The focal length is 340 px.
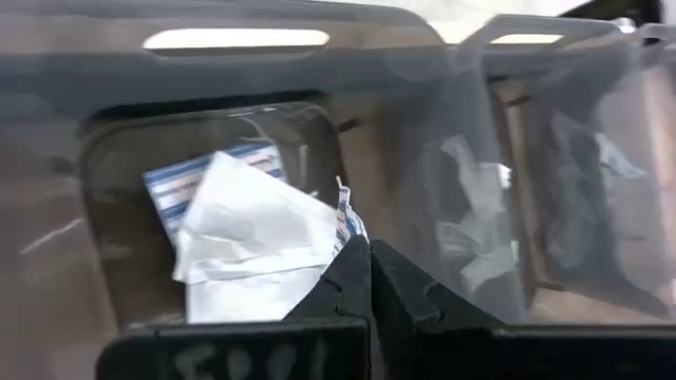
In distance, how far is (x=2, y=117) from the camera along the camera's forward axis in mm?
120

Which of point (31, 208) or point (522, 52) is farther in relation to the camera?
point (522, 52)

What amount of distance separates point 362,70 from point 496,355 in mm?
135

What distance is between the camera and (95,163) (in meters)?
0.135

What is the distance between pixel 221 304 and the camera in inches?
5.70

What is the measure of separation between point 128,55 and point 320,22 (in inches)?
2.28

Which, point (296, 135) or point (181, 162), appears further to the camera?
point (296, 135)

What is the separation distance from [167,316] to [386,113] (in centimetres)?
15.4

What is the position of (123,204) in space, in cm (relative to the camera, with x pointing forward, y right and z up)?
(13.9, -8.9, -0.5)

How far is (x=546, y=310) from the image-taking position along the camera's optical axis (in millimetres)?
258

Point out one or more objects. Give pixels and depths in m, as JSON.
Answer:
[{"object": "white packet", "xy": [248, 239], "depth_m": 0.149}]

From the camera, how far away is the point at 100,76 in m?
0.106

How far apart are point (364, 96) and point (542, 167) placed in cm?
16.1

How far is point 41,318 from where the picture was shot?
0.126 m

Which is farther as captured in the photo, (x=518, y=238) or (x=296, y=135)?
(x=518, y=238)

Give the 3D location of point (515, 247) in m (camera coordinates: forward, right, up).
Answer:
(0.255, 0.131, -0.041)

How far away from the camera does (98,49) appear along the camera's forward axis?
3.59 inches

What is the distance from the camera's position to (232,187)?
0.148 m
